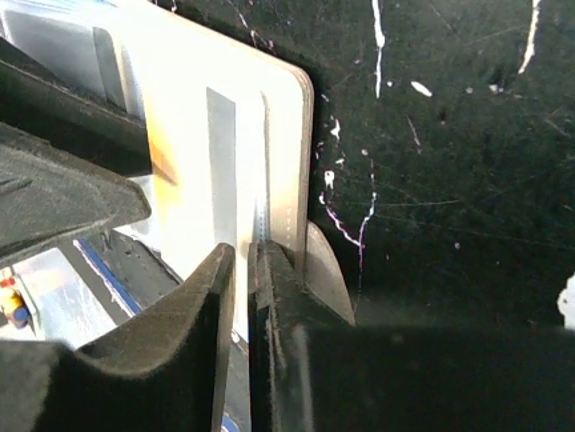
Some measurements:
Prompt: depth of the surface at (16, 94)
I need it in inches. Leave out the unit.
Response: 6.5

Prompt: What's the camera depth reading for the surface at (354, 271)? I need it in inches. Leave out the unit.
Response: 5.2

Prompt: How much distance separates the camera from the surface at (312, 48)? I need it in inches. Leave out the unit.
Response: 4.4

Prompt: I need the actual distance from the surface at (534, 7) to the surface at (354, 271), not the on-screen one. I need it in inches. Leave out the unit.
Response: 2.9

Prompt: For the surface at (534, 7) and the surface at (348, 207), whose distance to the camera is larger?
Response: surface at (348, 207)

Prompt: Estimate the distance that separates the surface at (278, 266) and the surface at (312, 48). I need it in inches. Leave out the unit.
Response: 1.9

